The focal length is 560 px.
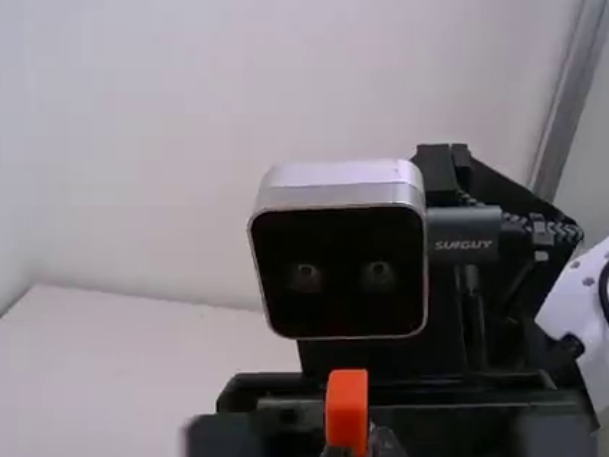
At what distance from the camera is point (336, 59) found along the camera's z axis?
32.56 inches

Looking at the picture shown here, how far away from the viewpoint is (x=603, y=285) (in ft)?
0.913

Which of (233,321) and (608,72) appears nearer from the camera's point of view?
(608,72)

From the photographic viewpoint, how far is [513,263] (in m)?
0.223

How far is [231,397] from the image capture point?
0.169 meters

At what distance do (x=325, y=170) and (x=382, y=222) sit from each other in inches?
0.89

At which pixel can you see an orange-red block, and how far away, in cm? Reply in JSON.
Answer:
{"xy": [346, 407], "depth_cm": 7.3}

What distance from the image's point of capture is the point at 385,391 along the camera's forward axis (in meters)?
0.158

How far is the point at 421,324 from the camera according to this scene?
5.91 inches

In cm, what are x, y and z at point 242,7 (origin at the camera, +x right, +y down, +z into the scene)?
(-8.5, -30.6, 80.6)

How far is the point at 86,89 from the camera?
2.793ft

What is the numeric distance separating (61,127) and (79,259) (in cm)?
21.7

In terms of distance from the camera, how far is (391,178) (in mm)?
139

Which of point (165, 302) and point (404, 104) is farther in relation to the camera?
point (165, 302)

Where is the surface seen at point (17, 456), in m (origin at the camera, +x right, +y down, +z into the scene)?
(-0.302, 0.242, 0.609)

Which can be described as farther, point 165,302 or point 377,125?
point 165,302

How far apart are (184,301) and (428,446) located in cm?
86.1

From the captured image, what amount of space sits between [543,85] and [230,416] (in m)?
0.825
